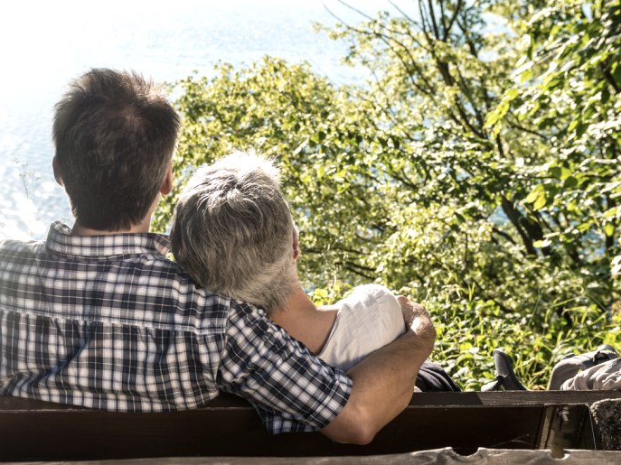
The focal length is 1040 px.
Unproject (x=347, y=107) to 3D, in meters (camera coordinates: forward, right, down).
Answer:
(12.00, 0.41, -1.43)

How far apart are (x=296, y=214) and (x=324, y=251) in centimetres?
51

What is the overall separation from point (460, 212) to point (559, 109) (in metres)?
1.56

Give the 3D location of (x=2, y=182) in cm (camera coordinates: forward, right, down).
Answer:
(1262, -381, -62)

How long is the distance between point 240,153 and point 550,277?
4.73 metres

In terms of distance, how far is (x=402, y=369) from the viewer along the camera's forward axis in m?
2.01

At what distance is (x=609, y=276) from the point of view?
19.7 feet

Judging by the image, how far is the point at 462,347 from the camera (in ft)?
14.9

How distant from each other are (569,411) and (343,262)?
30.6 ft

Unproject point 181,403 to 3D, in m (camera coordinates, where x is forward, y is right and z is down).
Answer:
(1.91, -0.24, 0.32)

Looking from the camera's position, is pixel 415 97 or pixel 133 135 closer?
pixel 133 135

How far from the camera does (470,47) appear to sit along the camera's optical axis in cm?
1297

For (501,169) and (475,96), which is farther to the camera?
(475,96)

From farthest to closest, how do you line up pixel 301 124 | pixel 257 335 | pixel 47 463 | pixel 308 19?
pixel 308 19
pixel 301 124
pixel 257 335
pixel 47 463

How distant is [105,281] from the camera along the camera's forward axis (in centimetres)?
192

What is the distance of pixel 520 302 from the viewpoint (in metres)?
6.71

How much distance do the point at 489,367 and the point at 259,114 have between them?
7975mm

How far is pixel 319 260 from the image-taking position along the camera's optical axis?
1143 cm

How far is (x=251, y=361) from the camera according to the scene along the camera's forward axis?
6.24ft

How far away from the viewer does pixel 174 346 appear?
1880mm

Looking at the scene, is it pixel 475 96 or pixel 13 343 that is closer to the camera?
pixel 13 343

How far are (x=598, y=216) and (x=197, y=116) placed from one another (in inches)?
305

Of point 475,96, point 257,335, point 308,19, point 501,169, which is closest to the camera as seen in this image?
point 257,335
